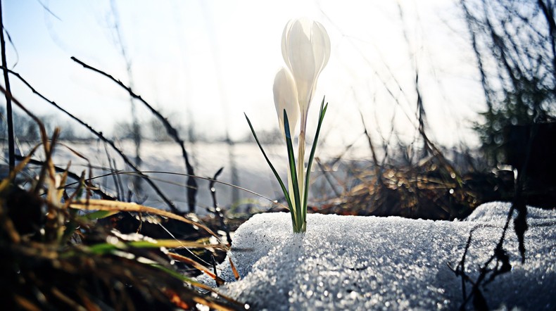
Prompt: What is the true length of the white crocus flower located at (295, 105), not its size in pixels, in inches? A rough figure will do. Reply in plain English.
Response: The estimate for the length of the white crocus flower located at (295, 105) is 4 inches.

